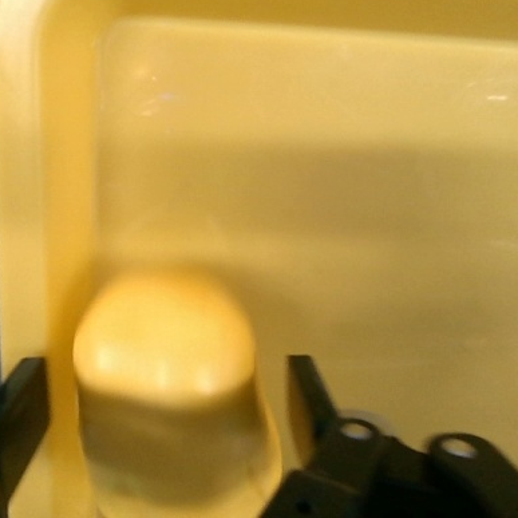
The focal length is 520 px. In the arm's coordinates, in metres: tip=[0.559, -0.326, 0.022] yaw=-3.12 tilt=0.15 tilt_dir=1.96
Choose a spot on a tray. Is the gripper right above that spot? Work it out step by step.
Tray: pixel (352, 119)
Going straight down, the gripper lands at: (168, 398)
Gap right in the image ≈ 0.064 m
Gap up in the image ≈ 0.085 m
Image right, in the arm's axes = (cos(yaw), sin(yaw)) = (cos(-3.12), sin(-3.12)) = (-1.000, -0.022)
Image up, in the arm's axes = (-sin(yaw), cos(yaw)) = (0.022, -1.000)
Move = gap right × image right + gap up × image up = 0.064 × (-1.000, -0.022) + 0.085 × (0.022, -1.000) = (-0.062, -0.086) m
Goal = tip + move = (0.559, -0.326) + (-0.062, -0.086) = (0.497, -0.412) m
Length of the move = √((-0.062)² + (-0.086)²) = 0.106 m
Lined up (within 0.02 m)? 0.106 ≥ 0.02, so no
